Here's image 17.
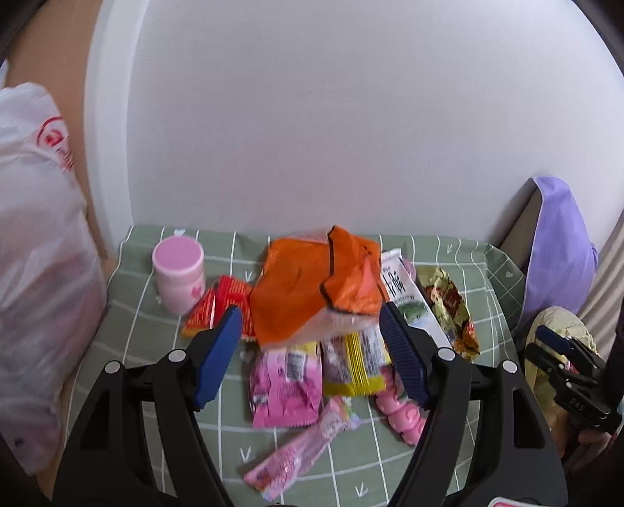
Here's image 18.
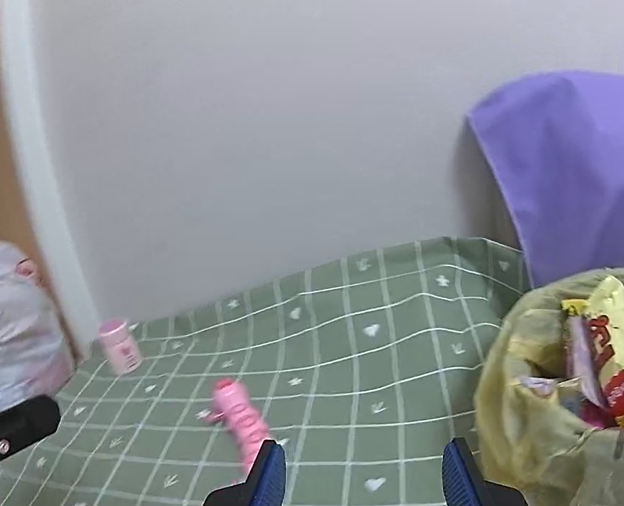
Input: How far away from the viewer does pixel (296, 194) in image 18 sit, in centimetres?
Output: roughly 55.4 cm
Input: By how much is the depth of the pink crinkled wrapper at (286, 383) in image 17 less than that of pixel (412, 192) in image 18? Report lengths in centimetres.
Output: 35.2 cm
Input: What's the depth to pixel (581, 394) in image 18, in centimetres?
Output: roughly 23.2 cm
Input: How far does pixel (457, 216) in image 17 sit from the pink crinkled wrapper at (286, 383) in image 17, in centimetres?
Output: roughly 32.2 cm
